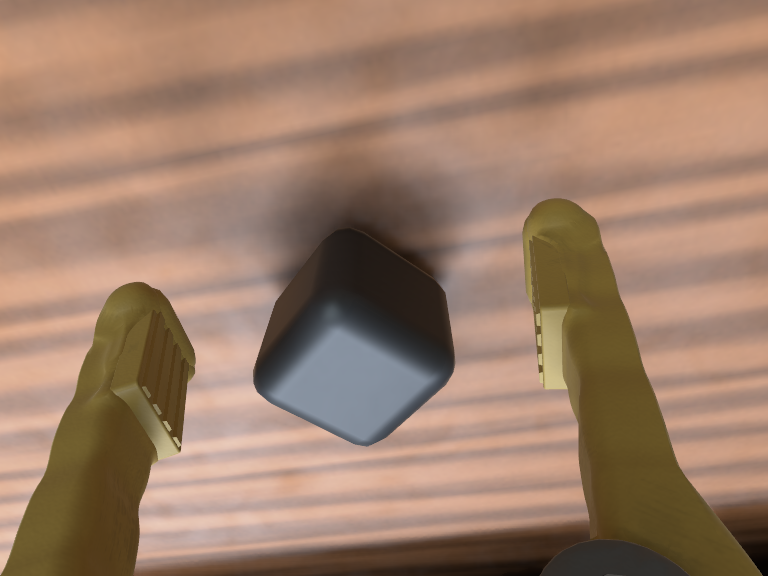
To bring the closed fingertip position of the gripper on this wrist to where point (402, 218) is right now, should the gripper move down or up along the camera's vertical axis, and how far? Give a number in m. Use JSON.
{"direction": "up", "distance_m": 0.024}

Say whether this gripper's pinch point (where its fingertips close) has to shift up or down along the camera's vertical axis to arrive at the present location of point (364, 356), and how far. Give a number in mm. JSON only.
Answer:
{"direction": "down", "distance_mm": 18}

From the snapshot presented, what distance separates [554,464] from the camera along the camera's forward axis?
24.3 cm

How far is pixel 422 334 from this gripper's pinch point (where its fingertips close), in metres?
0.026

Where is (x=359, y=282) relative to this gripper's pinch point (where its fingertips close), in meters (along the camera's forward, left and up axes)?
(0.007, -0.002, 0.002)

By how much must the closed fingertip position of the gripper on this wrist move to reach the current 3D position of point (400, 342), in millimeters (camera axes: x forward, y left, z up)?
(6, -14, -15)

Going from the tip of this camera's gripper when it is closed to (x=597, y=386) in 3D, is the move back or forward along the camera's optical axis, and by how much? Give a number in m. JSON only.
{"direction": "back", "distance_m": 0.057}

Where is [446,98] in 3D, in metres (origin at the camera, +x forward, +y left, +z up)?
(0.151, -0.018, 0.056)

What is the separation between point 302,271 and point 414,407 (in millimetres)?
56

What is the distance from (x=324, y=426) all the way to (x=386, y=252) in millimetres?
58

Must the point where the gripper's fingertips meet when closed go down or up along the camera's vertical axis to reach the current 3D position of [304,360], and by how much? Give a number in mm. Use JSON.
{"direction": "down", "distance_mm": 20}

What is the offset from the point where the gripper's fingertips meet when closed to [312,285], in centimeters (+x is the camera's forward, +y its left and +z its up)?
(0.9, 1.1, 0.1)

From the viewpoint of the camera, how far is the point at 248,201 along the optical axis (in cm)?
17.0

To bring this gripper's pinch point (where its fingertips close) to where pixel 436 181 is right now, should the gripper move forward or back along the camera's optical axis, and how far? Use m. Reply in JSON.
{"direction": "forward", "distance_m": 0.030}

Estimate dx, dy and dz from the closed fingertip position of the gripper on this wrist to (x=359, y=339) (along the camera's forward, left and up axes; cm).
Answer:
(0.3, -0.3, -1.4)

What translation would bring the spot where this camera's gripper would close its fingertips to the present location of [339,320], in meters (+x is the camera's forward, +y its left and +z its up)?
(0.000, 0.003, -0.008)

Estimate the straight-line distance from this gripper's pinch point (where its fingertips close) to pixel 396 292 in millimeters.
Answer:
21

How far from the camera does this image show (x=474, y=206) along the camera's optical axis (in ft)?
0.557

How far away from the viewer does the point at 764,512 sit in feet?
0.860

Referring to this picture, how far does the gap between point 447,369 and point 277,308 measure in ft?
0.198
